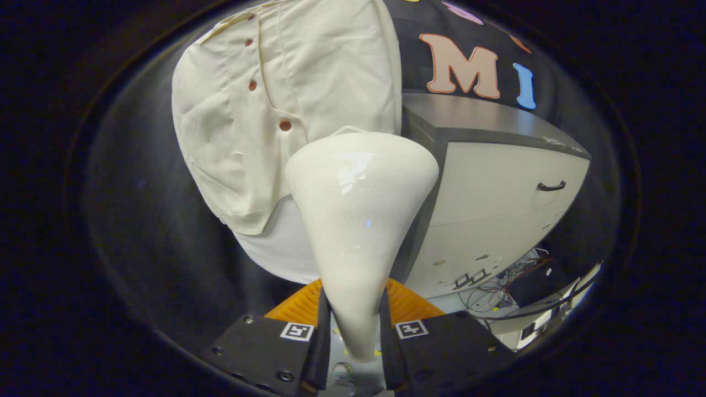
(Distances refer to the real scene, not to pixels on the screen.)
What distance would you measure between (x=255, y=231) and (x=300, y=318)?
0.261m

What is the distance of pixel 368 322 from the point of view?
0.313 feet

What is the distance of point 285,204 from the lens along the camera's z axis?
258 mm

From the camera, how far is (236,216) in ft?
0.855

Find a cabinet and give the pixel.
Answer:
(496, 187)

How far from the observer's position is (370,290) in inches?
3.88

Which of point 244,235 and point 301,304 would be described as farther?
point 244,235

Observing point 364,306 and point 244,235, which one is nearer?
point 364,306

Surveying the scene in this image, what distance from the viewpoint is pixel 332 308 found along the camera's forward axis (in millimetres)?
102

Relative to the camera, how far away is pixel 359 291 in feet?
0.319

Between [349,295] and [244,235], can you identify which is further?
[244,235]

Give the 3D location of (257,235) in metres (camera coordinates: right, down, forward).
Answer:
(-0.195, 0.074, 0.298)

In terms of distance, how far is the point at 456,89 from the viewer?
366mm

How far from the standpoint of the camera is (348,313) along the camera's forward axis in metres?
0.096

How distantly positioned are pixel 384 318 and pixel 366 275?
0.108 feet

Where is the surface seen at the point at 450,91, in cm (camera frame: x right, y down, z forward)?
(27.9, -38.7, 37.5)

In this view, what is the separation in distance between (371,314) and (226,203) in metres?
0.307
